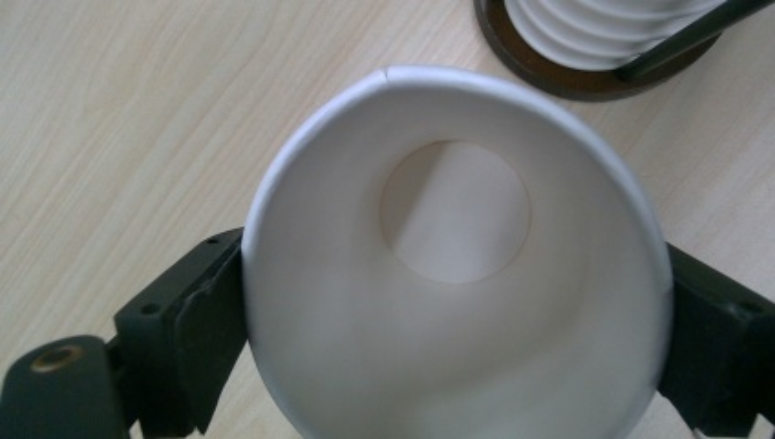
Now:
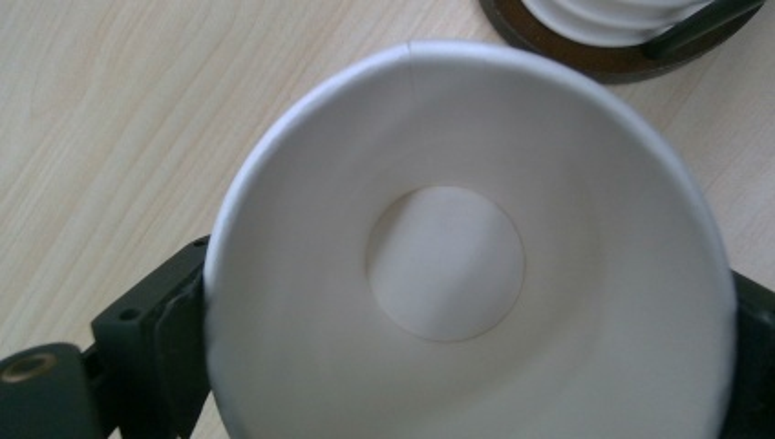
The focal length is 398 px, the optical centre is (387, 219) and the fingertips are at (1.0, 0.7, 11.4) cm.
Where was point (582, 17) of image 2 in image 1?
[564, 45]
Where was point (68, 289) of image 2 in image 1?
[109, 266]
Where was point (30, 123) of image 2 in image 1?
[83, 118]
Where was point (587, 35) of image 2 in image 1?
[569, 60]
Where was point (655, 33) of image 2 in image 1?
[625, 61]
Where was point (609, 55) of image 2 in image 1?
[588, 77]
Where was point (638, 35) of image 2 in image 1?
[611, 62]
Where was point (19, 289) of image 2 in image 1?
[65, 264]
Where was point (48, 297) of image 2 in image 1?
[91, 272]
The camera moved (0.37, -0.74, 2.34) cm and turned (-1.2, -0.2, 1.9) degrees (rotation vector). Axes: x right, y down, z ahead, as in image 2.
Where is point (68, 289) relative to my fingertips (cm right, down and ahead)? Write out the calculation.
Same point in image 1: (109, 266)
Lens distortion: small
Without the rotation = (109, 266) rotated by (1.2, 0.2, -1.9) degrees = (113, 267)
Shift in x = 113 - 68 = 45 px
Pixels from centre = 113 - 387 = -274 px
Depth = (focal length * move right - pixels from centre * move ahead) / shift = (398 * 0.37 - (-274) * 2.34) / 45 = (147.26 - (-641.16)) / 45 = 788.42 / 45 = 17.5 cm
Right of the camera ≈ -14.2 cm
Down from the camera ≈ 3.1 cm
From the fingertips = (right, down, depth) - fingertips = (-14.2, 3.1, 17.5) - (1.0, 0.7, 11.4) = (-15.2, 2.4, 6.1) cm
Between the fingers? no
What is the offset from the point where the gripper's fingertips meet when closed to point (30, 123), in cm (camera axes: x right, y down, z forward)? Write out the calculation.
Same point in image 1: (83, 118)
Lens distortion: small
Without the rotation = (83, 118) rotated by (1.2, 0.2, -1.9) degrees = (80, 120)
Shift in x = 80 - 30 = 50 px
Pixels from centre = 80 - 387 = -307 px
Depth = (focal length * move right - pixels from centre * move ahead) / shift = (398 * 0.37 - (-307) * 2.34) / 50 = (147.26 - (-718.38)) / 50 = 865.64 / 50 = 17.3 cm
Right of the camera ≈ -15.7 cm
Down from the camera ≈ -4.2 cm
From the fingertips = (right, down, depth) - fingertips = (-15.7, -4.2, 17.3) - (1.0, 0.7, 11.4) = (-16.7, -4.9, 5.9) cm
Between the fingers? no
